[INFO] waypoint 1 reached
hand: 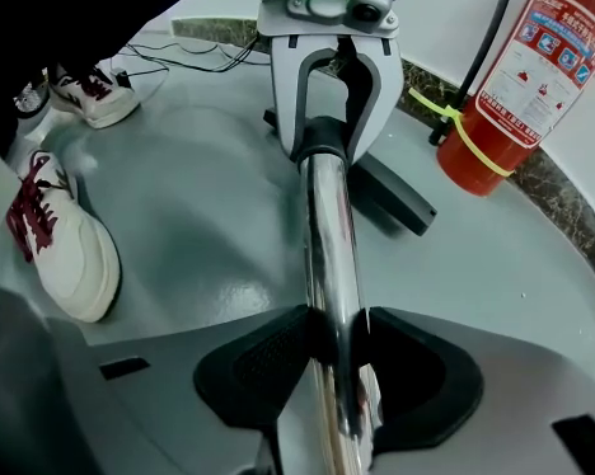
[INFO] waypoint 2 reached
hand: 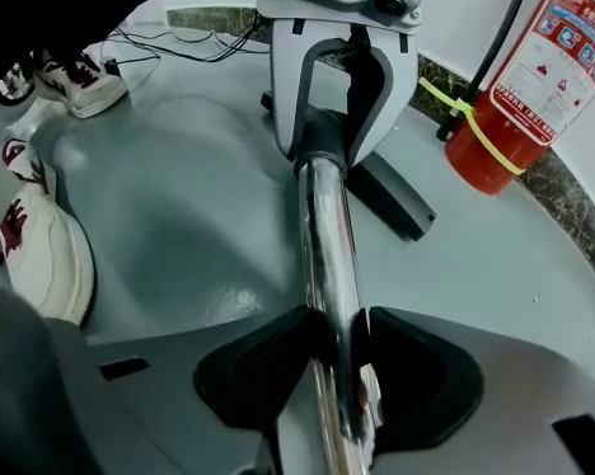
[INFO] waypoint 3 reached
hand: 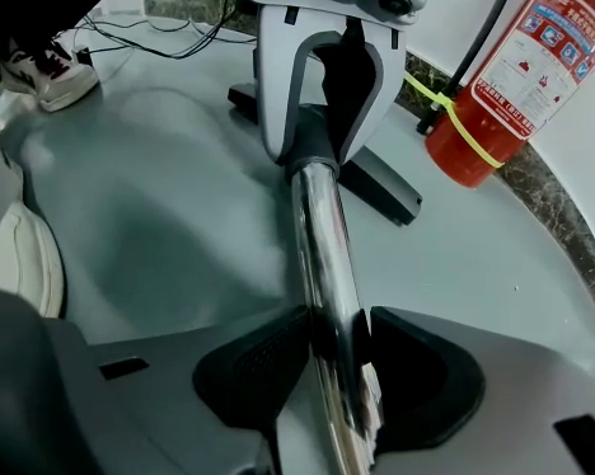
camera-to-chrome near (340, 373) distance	4 inches
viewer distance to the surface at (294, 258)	7 inches
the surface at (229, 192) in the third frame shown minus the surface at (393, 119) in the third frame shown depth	-3 inches
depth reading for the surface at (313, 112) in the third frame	6 inches
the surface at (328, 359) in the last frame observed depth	4 inches
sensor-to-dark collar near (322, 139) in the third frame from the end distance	6 inches
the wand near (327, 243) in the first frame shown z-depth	4 inches
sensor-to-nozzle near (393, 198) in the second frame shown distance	6 inches
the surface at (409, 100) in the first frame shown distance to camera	11 inches
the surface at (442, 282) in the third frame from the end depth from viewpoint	7 inches
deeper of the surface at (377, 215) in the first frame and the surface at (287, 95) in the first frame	The surface at (377, 215) in the first frame
